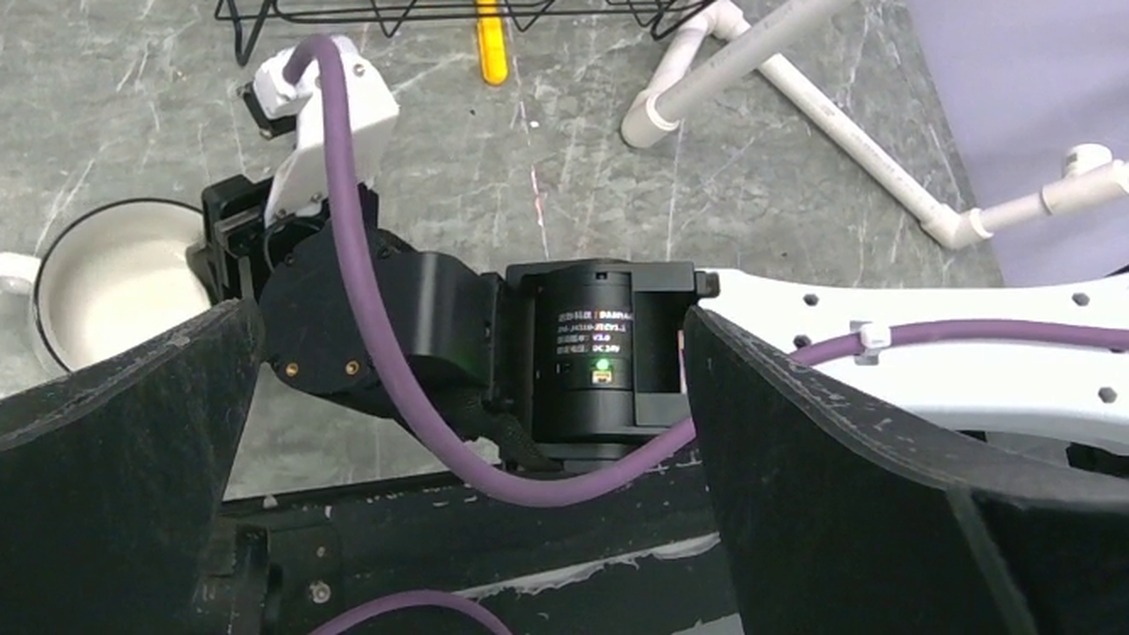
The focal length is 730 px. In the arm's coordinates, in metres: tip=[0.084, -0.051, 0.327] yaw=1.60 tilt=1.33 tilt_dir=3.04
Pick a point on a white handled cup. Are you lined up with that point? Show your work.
White handled cup: pixel (107, 297)
Going straight down, the gripper lands at: (233, 464)
Offset right in the image ≈ -0.081 m
Offset up in the image ≈ 0.083 m
Image right, in the arm's axes = (cos(yaw), sin(yaw)) = (cos(1.60), sin(1.60)) = (-0.029, 1.000)
Image up, in the arm's axes = (-sin(yaw), cos(yaw)) = (-1.000, -0.029)
Move = offset right × image right + offset up × image up = -0.081 × (-0.029, 1.000) + 0.083 × (-1.000, -0.029) = (-0.081, -0.083) m
Goal = tip + move = (0.084, -0.051) + (-0.081, -0.083) = (0.003, -0.134) m
Length of the move = √((-0.081)² + (-0.083)²) = 0.116 m
Lined up (within 0.02 m)? 0.116 ≥ 0.02, so no
